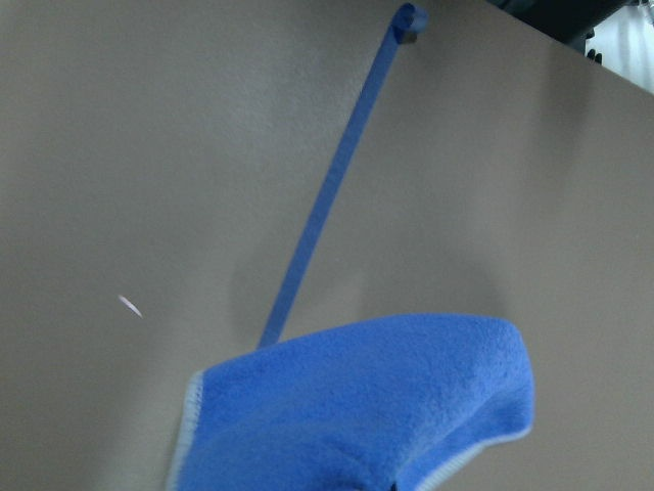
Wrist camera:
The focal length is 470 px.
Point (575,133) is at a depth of 0.311 meters.
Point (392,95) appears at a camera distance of 0.287 meters.
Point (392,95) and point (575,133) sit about 0.127 meters from each other.
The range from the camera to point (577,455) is 0.301 meters.
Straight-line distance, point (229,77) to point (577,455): 0.317 meters.
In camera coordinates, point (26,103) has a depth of 0.246 meters.
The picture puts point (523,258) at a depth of 0.300 meters.
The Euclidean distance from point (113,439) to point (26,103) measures 0.181 meters.
